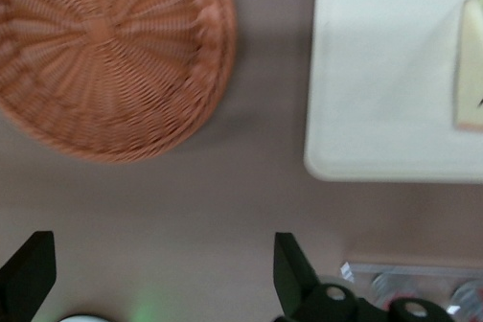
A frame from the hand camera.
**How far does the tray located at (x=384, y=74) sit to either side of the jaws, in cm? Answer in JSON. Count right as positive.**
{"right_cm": 22.2}

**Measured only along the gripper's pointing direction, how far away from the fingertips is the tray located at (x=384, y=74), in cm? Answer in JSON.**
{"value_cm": 25.4}

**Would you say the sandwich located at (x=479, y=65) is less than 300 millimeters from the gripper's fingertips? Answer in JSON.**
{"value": false}

